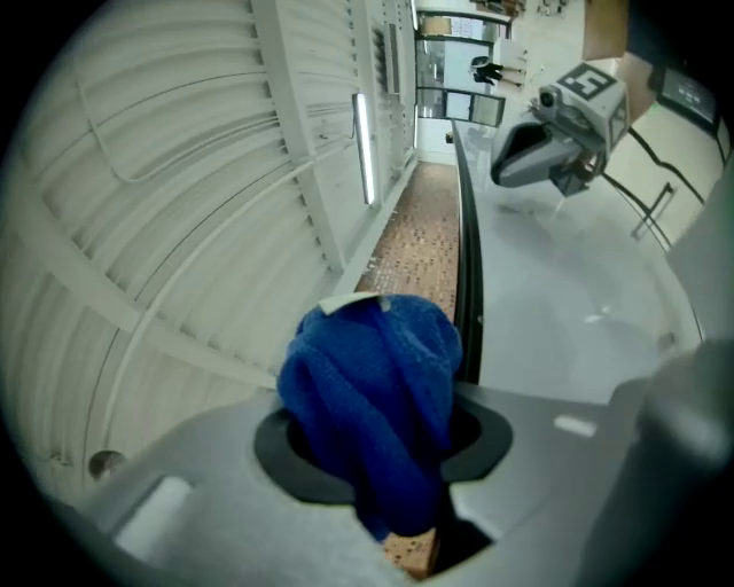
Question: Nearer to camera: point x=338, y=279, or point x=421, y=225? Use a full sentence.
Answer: In the depth comparison of point x=338, y=279 and point x=421, y=225, the closer one is point x=338, y=279.

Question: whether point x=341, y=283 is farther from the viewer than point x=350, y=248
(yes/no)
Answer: No

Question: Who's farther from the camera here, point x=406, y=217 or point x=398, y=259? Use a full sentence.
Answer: Between point x=406, y=217 and point x=398, y=259, the greater distance from the camera belongs to point x=406, y=217.

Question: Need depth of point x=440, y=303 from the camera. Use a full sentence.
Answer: The scene depth at point x=440, y=303 is 5.9 feet.

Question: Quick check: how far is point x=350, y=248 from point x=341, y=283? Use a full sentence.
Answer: The distance of point x=350, y=248 from point x=341, y=283 is about 2.0 feet.

